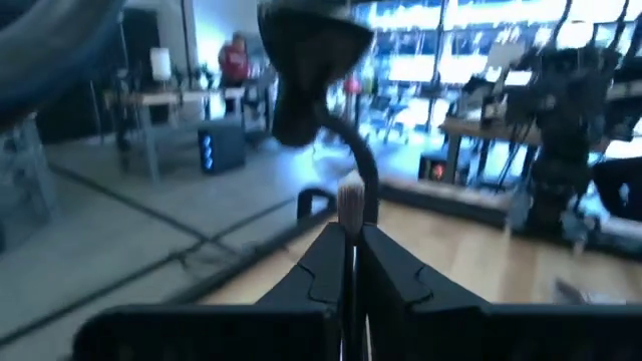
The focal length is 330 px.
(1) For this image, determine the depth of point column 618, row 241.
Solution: 0.54 m
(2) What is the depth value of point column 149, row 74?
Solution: 3.36 m
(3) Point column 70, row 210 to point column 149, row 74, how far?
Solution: 1.54 m
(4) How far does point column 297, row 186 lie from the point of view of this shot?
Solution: 3.30 m
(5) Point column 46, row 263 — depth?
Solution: 2.00 m
